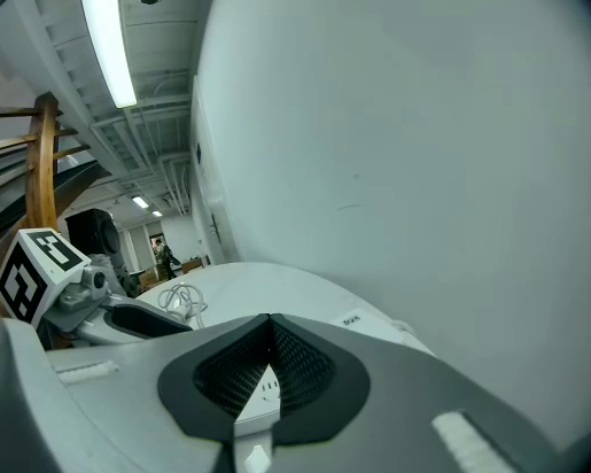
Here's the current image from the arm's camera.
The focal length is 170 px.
Please report the distance between the lens and the surface at x=141, y=243. Report lengths in meters. Number only.
3.23
Looking at this photo, would you say the surface at x=157, y=225 is nearer to the camera than the surface at x=187, y=84? (Y/N)
N
So how far is the surface at x=170, y=240 from the surface at x=319, y=100 in meters? Number only.
4.45
nearer the camera? the surface at x=319, y=100 or the surface at x=170, y=240
surface at x=319, y=100
What is the distance between the camera and the surface at x=263, y=179 in meters? Number only.
0.55
What's the as-the-crow-flies distance from the surface at x=157, y=225 to the surface at x=179, y=128 in meters? Number only.
2.84
I want to know how far the surface at x=179, y=128 is from the camera. Report lengths in meters. Number only.
1.62
